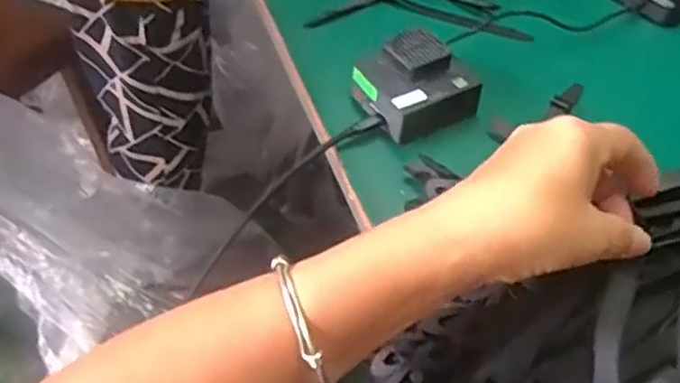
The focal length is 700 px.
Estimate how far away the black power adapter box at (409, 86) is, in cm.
54.0
